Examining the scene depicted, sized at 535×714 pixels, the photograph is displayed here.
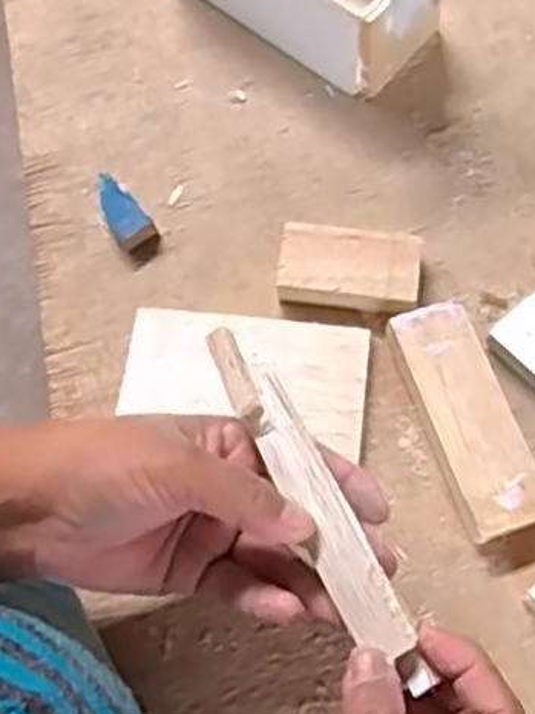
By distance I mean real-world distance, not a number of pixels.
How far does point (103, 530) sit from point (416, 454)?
0.168m

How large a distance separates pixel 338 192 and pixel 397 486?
171 mm

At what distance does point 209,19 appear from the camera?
0.569m

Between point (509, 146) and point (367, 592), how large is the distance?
292 mm

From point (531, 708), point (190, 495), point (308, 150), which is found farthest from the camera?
point (308, 150)

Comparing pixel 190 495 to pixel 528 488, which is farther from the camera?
pixel 528 488

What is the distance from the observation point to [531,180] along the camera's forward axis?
515 mm

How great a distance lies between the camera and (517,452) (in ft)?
1.438

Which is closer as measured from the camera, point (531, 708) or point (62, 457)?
point (62, 457)

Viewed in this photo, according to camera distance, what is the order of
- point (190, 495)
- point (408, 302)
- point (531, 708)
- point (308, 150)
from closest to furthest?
point (190, 495) → point (531, 708) → point (408, 302) → point (308, 150)

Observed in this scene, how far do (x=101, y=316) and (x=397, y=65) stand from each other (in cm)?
22.9

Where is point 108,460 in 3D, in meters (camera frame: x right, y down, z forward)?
(-0.060, 0.038, 0.359)

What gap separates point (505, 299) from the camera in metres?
0.482

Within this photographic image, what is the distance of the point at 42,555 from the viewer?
366 millimetres

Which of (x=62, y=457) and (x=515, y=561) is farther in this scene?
(x=515, y=561)

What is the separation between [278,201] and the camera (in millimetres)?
516

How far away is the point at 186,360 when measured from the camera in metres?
0.477

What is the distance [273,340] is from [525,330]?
128 mm

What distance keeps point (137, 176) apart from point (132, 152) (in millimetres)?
17

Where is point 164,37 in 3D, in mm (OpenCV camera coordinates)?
(-64, -198, 569)

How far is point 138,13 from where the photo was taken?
57.5cm

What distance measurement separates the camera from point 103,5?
574 millimetres

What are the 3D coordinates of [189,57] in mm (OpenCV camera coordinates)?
(-48, -184, 562)
